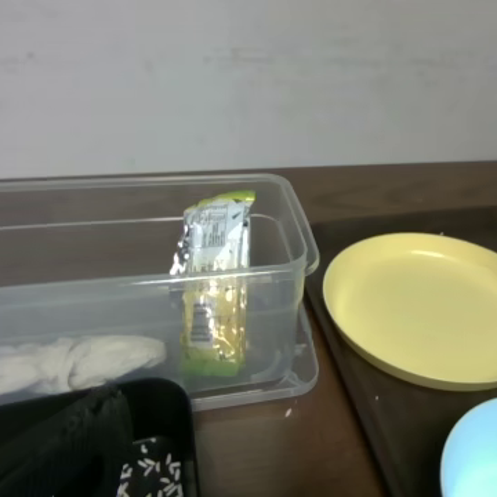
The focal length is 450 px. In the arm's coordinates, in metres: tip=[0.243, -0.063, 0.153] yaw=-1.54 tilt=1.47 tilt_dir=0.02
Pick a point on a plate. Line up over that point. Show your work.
Plate: at (445, 315)
Spot straight below the gripper: below the picture
Offset right in the picture ≈ 0.119 m
Offset up in the picture ≈ 0.218 m
Picture right, in the arm's axes = (cos(yaw), sin(yaw)) = (cos(-1.54), sin(-1.54)) = (0.031, -1.000)
Picture up, in the arm's axes = (-sin(yaw), cos(yaw)) = (1.000, 0.031)
Move = offset right * picture right + offset up * picture up = 0.119 * (0.031, -1.000) + 0.218 * (1.000, 0.031) = (0.222, -0.112) m
Goal = tip + move = (0.243, -0.063) + (0.222, -0.112) = (0.465, -0.175) m
Length of the move = sqrt(0.222^2 + (-0.112)^2) = 0.249 m
Lined up already (within 0.02 m)? 0.249 >= 0.02, so no
